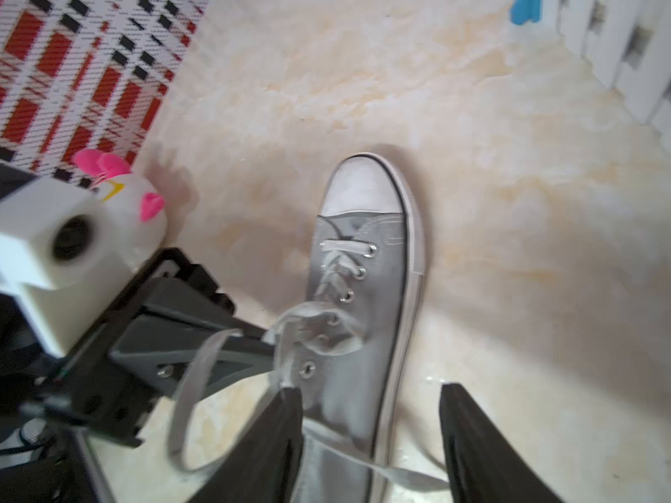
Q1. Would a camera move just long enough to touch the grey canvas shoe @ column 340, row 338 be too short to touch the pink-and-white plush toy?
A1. Yes.

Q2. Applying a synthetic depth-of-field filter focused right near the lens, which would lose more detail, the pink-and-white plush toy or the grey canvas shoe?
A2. The pink-and-white plush toy.

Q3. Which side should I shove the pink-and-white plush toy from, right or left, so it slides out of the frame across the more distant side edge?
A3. Left.

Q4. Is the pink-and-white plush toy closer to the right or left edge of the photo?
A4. Left.

